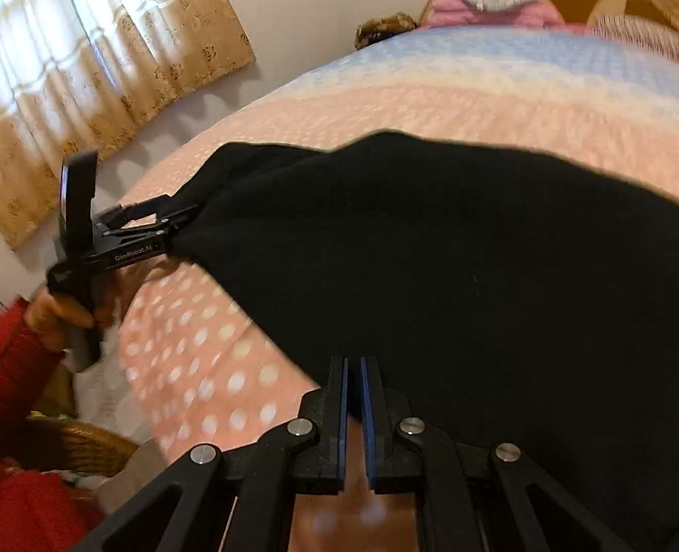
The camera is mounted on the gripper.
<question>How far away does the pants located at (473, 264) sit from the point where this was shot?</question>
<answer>129 mm.</answer>
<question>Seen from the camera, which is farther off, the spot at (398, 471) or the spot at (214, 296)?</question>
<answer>The spot at (214, 296).</answer>
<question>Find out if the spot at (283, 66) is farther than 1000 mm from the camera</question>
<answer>Yes.</answer>
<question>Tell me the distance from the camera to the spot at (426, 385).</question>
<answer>107 mm.</answer>
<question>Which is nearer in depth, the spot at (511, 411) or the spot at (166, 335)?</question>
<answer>The spot at (511, 411).</answer>
